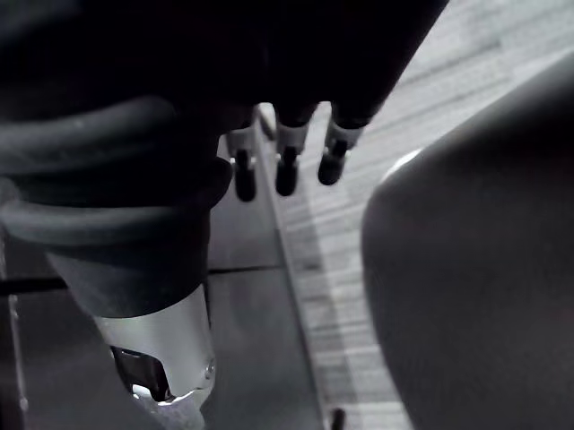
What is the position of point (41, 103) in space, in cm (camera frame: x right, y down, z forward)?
(-3.3, -1.7, 3.7)

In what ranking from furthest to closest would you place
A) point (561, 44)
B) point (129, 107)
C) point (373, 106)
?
point (561, 44) → point (373, 106) → point (129, 107)

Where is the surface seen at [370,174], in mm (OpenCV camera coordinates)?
(204, -115, 610)

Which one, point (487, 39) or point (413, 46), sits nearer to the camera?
point (413, 46)

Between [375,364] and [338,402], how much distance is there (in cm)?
12.2

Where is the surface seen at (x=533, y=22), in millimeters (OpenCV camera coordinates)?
(492, -394, 508)

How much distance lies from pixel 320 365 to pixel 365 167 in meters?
0.47

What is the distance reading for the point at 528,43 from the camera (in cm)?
51.1

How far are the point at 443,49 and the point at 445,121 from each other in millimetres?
158

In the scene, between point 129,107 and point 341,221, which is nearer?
point 129,107

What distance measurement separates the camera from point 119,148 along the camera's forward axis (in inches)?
1.69

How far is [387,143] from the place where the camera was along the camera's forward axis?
60.0 cm

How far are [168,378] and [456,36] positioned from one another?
2.519 ft

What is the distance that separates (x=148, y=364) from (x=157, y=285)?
0.077ft

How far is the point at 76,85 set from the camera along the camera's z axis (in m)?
0.04

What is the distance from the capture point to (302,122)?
12.4cm

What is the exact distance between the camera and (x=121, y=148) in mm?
43

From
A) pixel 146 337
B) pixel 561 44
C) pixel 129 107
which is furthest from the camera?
pixel 561 44

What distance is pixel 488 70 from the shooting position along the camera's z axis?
0.54 m

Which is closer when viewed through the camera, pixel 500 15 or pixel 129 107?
pixel 129 107

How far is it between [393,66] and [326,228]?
566 millimetres

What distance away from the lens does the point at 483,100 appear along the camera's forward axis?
1.757ft

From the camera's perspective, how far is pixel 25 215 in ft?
0.16
